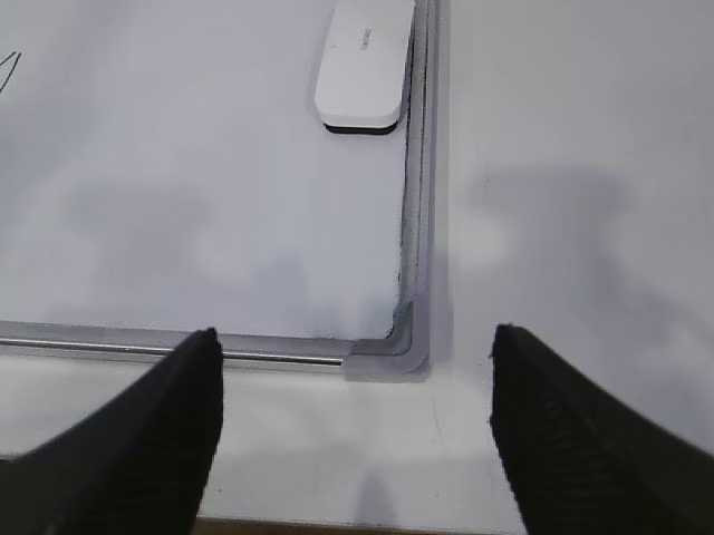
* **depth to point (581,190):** 0.360 m
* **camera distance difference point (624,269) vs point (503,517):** 0.063 m
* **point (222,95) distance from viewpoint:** 0.432 m
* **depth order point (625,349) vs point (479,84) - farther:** point (479,84)
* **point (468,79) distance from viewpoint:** 0.422 m
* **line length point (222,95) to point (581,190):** 0.275 m
